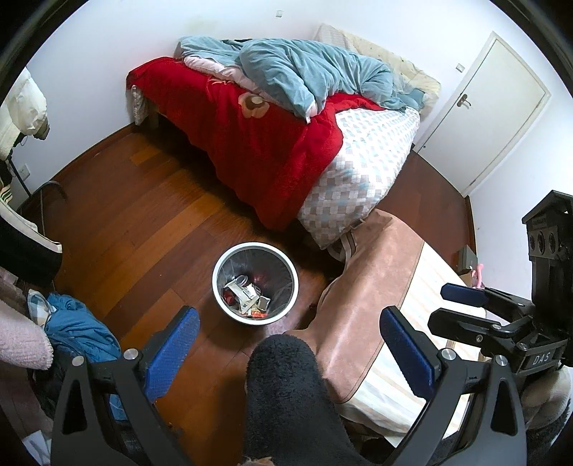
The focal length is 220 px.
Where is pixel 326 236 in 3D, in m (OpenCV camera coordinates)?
(0.136, -0.023, 0.791)

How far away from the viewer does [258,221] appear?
1.011 m

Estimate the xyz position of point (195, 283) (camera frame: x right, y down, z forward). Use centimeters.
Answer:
(-36.2, 15.4, 78.9)

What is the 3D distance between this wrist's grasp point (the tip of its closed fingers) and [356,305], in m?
0.374

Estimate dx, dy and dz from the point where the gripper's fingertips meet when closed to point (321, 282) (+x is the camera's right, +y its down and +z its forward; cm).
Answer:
(14.7, 13.9, 82.0)

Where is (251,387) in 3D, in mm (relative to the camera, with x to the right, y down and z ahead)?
(-67, 260, 331)

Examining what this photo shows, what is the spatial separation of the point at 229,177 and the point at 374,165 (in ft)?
1.956

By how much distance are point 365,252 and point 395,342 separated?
0.590 meters

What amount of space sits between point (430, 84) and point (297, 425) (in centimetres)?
261.0

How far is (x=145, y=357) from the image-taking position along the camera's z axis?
0.063 m

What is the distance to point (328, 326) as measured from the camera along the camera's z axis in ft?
1.486

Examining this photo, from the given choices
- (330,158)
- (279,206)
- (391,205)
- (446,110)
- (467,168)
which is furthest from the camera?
(467,168)

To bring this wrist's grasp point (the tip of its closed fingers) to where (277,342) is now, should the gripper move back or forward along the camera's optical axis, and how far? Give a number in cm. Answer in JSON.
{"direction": "forward", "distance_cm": 25.2}

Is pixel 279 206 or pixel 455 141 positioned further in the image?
pixel 455 141

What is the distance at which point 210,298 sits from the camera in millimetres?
778

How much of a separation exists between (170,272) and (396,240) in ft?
2.688

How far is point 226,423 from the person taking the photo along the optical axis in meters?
0.557

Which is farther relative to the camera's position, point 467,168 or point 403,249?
point 467,168

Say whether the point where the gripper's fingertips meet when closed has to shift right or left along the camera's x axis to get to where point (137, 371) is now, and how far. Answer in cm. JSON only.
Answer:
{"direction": "left", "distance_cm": 5.6}

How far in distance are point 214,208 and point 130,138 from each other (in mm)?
886

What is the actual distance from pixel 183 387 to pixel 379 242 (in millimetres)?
809

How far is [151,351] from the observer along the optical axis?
0.067 meters

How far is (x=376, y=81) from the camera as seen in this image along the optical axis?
105.5 centimetres

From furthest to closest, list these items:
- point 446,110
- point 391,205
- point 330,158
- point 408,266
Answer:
point 446,110
point 391,205
point 330,158
point 408,266

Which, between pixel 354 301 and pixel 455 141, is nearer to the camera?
pixel 354 301

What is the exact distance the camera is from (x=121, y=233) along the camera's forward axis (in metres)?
0.775

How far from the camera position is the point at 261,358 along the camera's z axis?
358 mm
